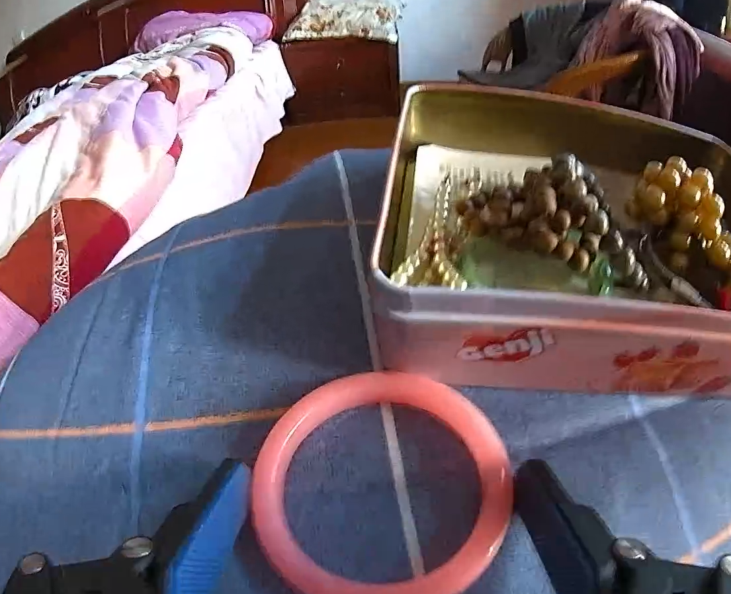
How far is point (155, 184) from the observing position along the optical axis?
583mm

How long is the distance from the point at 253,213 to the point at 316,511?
14.5cm

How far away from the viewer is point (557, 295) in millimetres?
99

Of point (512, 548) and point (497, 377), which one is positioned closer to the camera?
point (512, 548)

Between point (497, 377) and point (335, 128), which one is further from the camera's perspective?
point (335, 128)

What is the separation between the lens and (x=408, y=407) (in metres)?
0.131

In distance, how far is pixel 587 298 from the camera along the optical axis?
98 millimetres

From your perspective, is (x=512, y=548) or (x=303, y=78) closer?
(x=512, y=548)

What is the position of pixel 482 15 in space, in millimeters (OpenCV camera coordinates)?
(613, -1594, 1797)

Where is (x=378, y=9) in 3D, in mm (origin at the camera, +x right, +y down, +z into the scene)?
(42, -1363, 1562)

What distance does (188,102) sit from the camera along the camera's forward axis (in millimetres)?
850

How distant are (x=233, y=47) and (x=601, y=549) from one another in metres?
1.576

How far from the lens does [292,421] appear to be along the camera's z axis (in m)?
0.125

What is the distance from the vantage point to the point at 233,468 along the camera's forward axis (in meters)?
0.102

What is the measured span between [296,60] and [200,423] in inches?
76.35

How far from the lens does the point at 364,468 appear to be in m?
0.117

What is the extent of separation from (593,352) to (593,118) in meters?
0.155

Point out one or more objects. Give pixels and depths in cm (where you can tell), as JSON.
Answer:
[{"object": "bed", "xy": [66, 218], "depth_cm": 40.6}, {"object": "tablecloth", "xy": [165, 324], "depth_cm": 15.6}, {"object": "tin", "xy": [595, 350], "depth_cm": 10.9}, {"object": "bangle", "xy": [380, 496]}]
